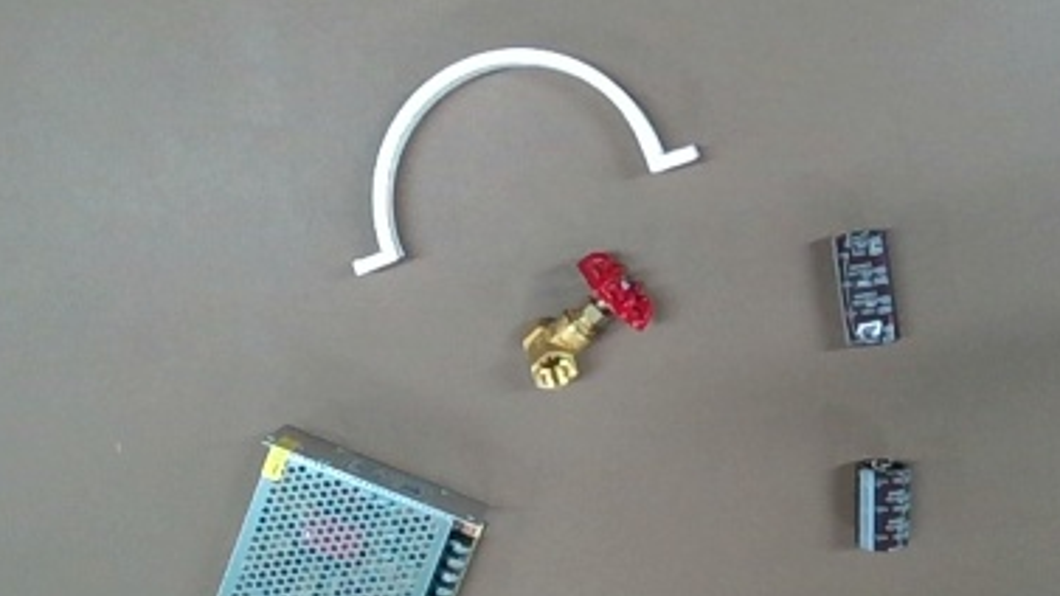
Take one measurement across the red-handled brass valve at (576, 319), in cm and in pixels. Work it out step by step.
Real size ≈ 7.4 cm
Opposite edges: (526, 356), (631, 280)
Apparent size = √((631 - 526)² + (356 - 280)²) = 130 px
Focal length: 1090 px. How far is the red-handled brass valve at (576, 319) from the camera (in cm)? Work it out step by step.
Depth = focal length · real size / apparent size = 1090 · 7.4 / 130 = 62.0 cm
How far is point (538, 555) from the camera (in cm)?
64.5
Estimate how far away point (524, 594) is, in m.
0.65
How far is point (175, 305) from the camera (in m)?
0.63
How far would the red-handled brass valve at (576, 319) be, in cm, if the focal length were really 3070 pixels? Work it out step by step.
Depth = focal length · real size / apparent size = 3070 · 7.4 / 130 = 174.8 cm
